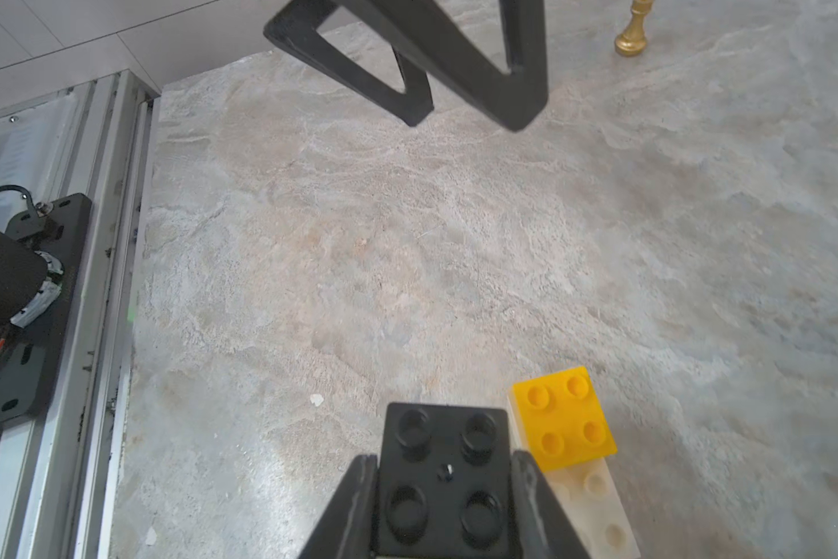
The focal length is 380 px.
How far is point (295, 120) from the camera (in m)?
0.413
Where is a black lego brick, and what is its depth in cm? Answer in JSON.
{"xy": [444, 464], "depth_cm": 8.5}
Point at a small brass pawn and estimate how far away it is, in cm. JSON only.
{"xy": [631, 43], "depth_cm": 37.8}
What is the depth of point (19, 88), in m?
0.488
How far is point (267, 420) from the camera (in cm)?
24.8
